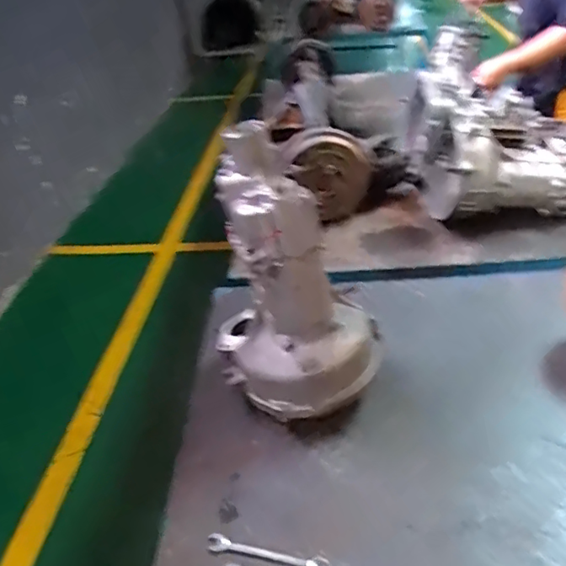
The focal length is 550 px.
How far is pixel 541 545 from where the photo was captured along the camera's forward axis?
2.555 feet

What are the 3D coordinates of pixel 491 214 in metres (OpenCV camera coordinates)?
(0.553, -0.182, 1.463)

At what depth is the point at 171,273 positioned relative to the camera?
93.82 inches

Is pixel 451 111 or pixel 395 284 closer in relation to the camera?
pixel 395 284

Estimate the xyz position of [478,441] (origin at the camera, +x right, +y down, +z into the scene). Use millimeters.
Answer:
(333, 270, 936)

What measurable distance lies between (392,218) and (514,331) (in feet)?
1.95

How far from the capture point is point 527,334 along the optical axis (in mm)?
1167

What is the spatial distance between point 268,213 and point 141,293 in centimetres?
166.6

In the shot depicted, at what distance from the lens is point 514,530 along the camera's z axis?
799mm

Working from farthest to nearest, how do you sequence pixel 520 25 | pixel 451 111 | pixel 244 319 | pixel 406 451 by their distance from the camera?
pixel 520 25 → pixel 451 111 → pixel 244 319 → pixel 406 451

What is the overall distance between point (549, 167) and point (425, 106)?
0.41 metres

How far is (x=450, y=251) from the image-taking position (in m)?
1.49

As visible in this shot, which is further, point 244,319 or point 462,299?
point 462,299

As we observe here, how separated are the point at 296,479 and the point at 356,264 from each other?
64.3cm

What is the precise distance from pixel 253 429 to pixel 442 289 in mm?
606

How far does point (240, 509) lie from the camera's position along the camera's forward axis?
0.83 meters

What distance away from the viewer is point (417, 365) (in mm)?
1062

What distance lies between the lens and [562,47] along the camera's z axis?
1.80m

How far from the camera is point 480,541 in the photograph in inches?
30.97

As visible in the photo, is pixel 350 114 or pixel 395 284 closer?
pixel 395 284

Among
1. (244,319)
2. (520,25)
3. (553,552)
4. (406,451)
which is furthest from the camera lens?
(520,25)

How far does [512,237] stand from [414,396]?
2.247 feet

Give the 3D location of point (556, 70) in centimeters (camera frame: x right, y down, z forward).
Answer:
(91.7, -71.4, 185.0)
